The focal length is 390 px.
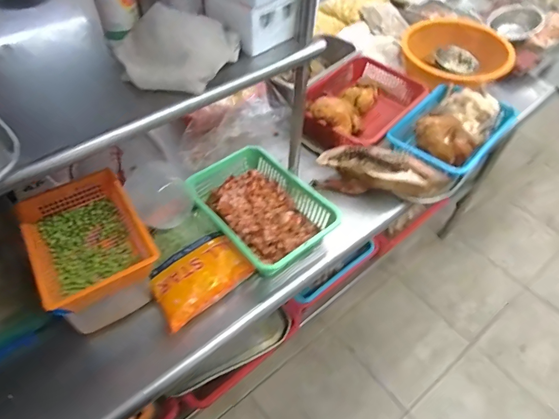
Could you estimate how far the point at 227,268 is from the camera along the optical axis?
75.5 cm

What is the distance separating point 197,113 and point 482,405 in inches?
56.86

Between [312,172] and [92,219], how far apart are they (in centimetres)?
54.6

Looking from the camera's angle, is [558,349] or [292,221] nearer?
[292,221]

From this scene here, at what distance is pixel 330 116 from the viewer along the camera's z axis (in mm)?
1009

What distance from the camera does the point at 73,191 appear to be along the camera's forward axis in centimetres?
72.0

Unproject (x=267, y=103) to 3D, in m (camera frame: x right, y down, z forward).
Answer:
(-0.033, -0.274, 1.014)

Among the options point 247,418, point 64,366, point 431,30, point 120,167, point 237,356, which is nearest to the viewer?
point 64,366

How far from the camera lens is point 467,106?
1047 millimetres

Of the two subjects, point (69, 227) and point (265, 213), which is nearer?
point (69, 227)

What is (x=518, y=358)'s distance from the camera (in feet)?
5.131

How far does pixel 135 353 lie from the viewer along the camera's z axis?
2.356 ft

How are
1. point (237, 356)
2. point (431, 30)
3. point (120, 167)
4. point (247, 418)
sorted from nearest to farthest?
point (120, 167) < point (237, 356) < point (431, 30) < point (247, 418)

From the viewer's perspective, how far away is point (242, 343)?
0.983 meters

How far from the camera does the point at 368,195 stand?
0.975 metres

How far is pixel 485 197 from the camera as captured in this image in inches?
82.23

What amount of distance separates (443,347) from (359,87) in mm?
1082

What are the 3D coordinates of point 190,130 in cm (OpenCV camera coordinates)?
(-23.4, -20.6, 101.7)

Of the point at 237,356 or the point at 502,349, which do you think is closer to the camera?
the point at 237,356

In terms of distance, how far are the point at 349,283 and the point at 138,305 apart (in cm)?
71.6

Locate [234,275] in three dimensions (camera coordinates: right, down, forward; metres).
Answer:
(-0.088, 0.128, 0.757)

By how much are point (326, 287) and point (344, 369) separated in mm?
542

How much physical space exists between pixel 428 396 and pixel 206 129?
4.140 feet
